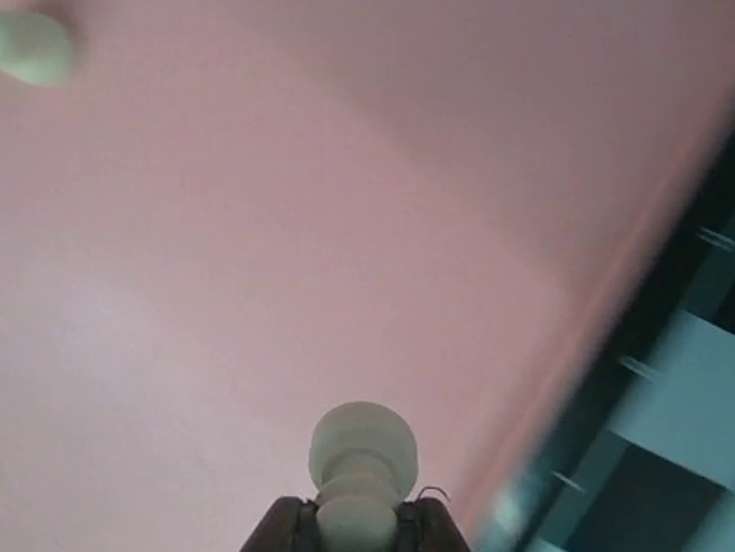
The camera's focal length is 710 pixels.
(1) Tell me how far into the scene pixel [669, 279] sits, measured from the camera.
Solution: 6.0 inches
(2) Tell me how far into the scene pixel [651, 320] sits, measured from the camera.
Solution: 6.0 inches
(3) Tell me how far into the scene pixel [369, 123] sits, measured from the camera.
Solution: 6.3 inches
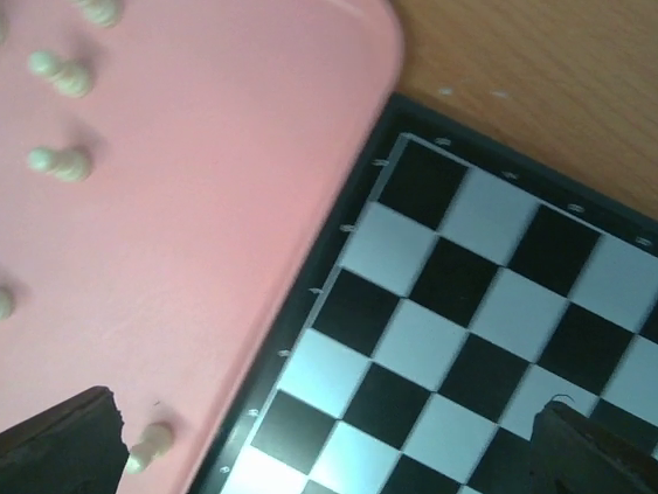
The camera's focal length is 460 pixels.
(4) Tell me how far into the scene pixel [255, 424] sits, measured from the camera.
Solution: 8.2 inches
(5) Tell me how far into the scene pixel [156, 85] sits, measured from the camera.
Solution: 8.7 inches
(6) Tell me how far into the scene pixel [625, 468] sits, measured from the camera.
Solution: 2.5 inches
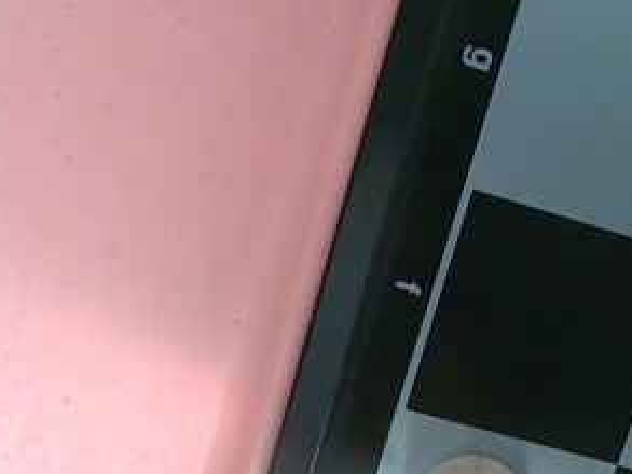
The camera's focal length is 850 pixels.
(7) Tell me how far into the scene pixel [48, 190] sits, measured from the camera.
Solution: 5.1 inches
(8) Tell me how far into the scene pixel [190, 369] sits, measured from the camera.
Solution: 5.1 inches
(9) Tell me how far into the scene pixel [89, 188] sits, measured from the camera.
Solution: 5.1 inches
